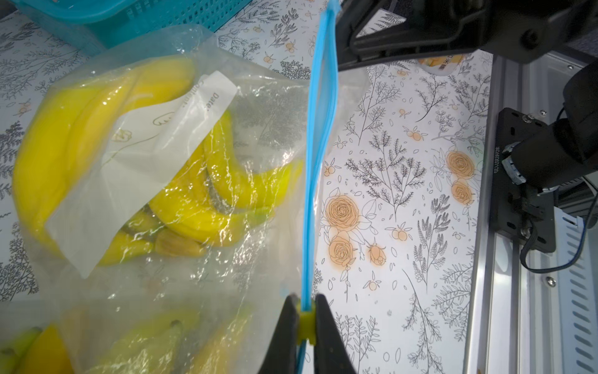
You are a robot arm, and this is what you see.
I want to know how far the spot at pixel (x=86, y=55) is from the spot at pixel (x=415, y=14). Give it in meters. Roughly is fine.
0.41 meters
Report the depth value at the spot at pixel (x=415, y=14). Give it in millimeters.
101 millimeters
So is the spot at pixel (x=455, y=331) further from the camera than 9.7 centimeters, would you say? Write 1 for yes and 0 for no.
1
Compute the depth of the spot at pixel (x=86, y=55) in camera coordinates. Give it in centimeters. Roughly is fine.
29 centimeters
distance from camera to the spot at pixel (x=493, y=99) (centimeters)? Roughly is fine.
34 centimeters
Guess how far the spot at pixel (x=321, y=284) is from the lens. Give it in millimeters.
211 millimeters
